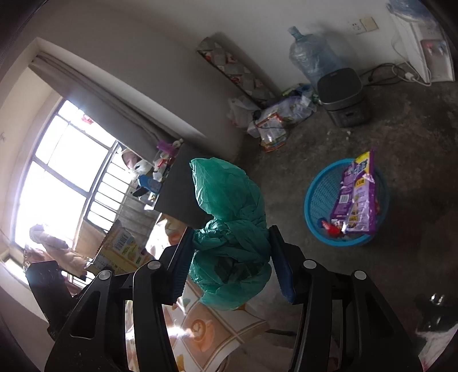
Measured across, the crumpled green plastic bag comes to two inches.
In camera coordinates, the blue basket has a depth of twenty inches.
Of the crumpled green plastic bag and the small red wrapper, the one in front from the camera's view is the crumpled green plastic bag.
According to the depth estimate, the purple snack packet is fourteen inches from the camera.
